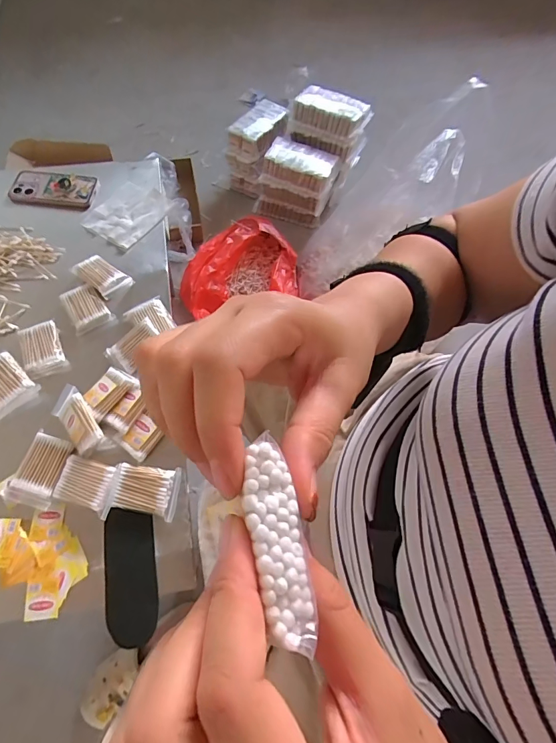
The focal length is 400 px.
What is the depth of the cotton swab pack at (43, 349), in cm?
63.0
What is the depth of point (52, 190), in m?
0.792
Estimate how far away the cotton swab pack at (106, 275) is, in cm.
69.8
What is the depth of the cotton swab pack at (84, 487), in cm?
53.2
